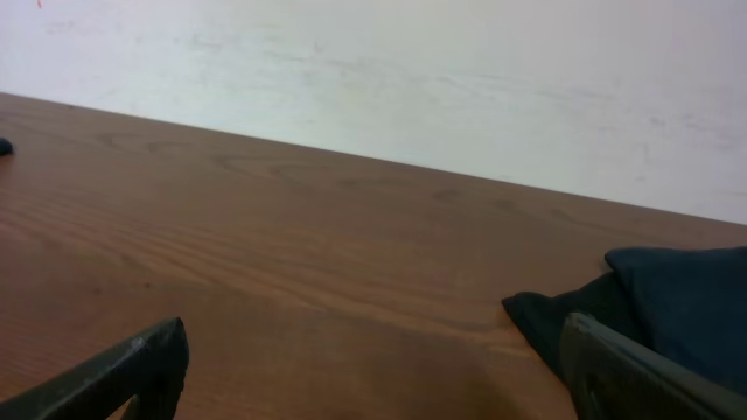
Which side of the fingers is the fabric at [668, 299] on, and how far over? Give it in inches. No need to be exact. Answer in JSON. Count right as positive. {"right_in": 11}
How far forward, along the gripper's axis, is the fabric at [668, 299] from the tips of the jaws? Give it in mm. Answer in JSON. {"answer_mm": 213}
